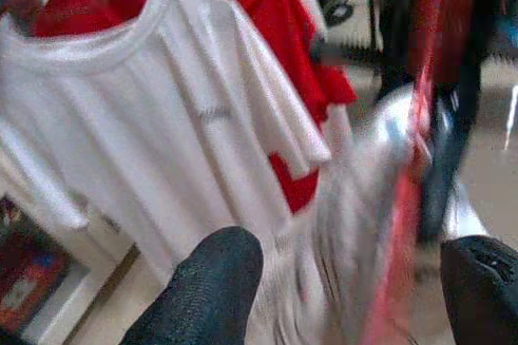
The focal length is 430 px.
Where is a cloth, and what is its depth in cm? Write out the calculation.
Pixel: (157, 114)
Opposite edges: (38, 190), (268, 49)
Size in pixels = √((268 − 38)² + (190 − 49)²) = 270 px
Real size ≈ 37.2 cm
Distance = focal length × real size / size in pixels = 430 × 37.2 / 270 = 59.2 cm
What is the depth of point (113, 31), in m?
0.518
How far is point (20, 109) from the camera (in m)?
0.537
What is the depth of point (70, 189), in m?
0.620
